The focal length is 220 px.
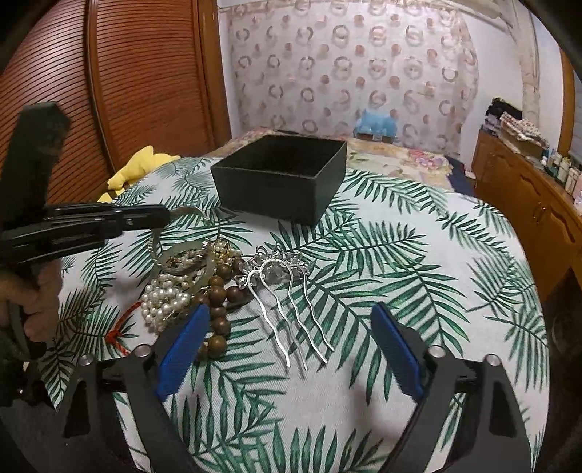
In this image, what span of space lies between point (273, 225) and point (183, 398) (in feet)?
0.61

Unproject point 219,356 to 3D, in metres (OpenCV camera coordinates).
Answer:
(-0.048, 0.076, 0.136)

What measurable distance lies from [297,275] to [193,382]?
0.391 feet

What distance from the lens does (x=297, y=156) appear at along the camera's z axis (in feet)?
1.02

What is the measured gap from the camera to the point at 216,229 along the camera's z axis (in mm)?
242

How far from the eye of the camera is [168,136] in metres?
0.97

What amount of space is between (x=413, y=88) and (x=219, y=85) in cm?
183.5

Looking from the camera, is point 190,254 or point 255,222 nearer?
point 190,254

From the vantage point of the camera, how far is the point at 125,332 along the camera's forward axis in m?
0.15

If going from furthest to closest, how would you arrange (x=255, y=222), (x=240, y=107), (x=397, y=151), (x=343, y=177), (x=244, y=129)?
1. (x=244, y=129)
2. (x=240, y=107)
3. (x=397, y=151)
4. (x=343, y=177)
5. (x=255, y=222)

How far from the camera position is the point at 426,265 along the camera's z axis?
181 millimetres

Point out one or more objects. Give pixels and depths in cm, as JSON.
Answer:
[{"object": "black box", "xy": [280, 181], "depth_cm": 20.7}]

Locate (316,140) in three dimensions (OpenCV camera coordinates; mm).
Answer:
(37, -146, 285)

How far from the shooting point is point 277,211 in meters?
0.24

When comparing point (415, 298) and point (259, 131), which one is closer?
point (415, 298)

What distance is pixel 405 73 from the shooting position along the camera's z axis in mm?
1279

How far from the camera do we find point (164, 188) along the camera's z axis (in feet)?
1.13

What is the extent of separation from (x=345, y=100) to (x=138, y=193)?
1946 millimetres
